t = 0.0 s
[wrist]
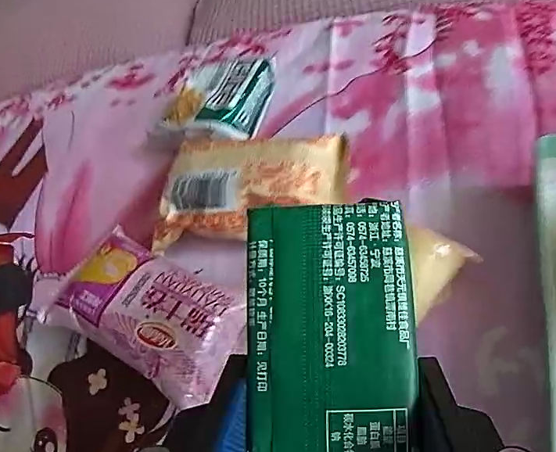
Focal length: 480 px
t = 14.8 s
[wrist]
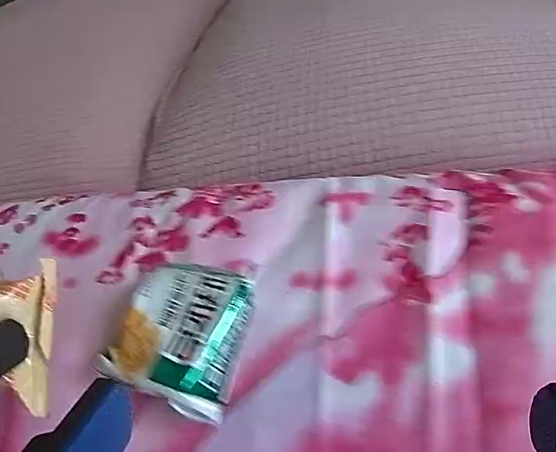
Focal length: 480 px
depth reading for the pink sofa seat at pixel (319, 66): 0.340 m.
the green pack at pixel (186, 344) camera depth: 0.196 m.
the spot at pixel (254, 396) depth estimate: 0.200 m.
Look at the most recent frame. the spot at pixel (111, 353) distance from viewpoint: 0.208 m.
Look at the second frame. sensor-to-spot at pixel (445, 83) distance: 0.299 m.
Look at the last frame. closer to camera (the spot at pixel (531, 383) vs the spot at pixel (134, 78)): The spot at pixel (531, 383).
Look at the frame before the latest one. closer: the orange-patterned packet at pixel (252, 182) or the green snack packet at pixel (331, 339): The green snack packet.
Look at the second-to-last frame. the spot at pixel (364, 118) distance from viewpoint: 0.258 m.
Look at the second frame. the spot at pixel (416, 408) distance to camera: 0.179 m.
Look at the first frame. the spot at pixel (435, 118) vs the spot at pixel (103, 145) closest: The spot at pixel (435, 118).
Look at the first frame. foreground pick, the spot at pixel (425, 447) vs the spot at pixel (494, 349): The spot at pixel (425, 447).
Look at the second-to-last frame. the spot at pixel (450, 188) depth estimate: 0.216 m.
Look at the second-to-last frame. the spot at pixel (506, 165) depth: 0.212 m.
